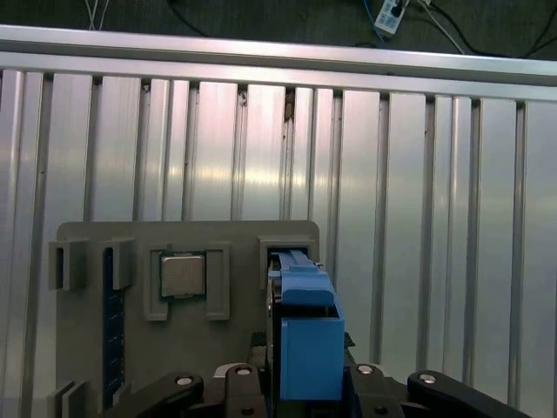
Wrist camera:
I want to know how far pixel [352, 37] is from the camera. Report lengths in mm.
Its depth is about 1151 mm.
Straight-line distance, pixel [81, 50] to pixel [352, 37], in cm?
roughly 106.2 cm
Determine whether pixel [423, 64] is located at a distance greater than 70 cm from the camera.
nope
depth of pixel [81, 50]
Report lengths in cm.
It's 28.6 cm away.
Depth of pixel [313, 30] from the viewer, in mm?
Roughly 1145 mm.
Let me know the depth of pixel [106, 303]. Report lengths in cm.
It's 24.5 cm away.
